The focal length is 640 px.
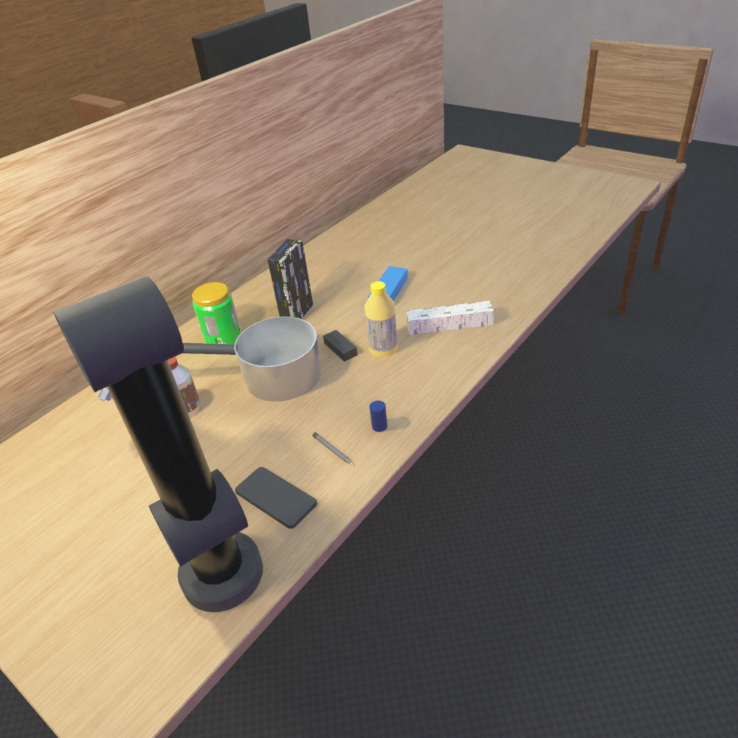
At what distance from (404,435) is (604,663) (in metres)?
0.766

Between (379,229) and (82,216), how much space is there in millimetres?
818

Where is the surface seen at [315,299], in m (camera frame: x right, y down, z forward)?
(-0.133, -0.174, 1.590)

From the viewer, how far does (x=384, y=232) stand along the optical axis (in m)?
1.824

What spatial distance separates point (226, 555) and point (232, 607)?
0.294 ft

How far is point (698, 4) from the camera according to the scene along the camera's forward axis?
3.292m

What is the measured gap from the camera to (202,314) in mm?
1392

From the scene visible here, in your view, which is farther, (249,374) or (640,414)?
(640,414)

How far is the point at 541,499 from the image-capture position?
182.6cm

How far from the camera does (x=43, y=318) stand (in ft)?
4.389

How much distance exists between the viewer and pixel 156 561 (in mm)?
1037

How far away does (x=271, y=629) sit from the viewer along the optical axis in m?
1.592

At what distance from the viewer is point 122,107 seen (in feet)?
10.441

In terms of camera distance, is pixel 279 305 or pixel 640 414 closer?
pixel 279 305

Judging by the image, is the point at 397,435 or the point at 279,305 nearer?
the point at 397,435

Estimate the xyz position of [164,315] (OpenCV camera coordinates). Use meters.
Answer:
(-0.222, -0.058, 0.691)

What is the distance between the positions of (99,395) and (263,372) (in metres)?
0.303
